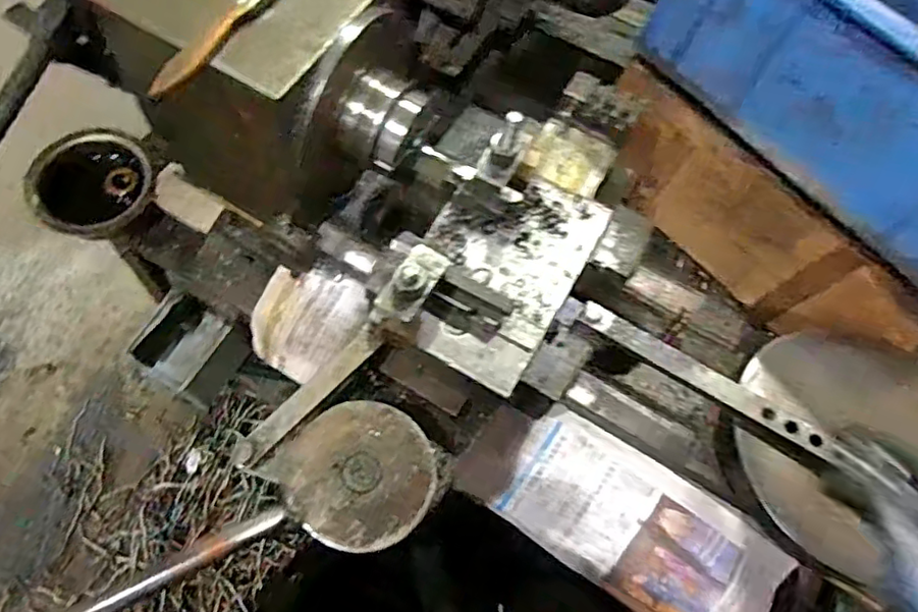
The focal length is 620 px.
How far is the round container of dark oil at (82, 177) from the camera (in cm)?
66.8
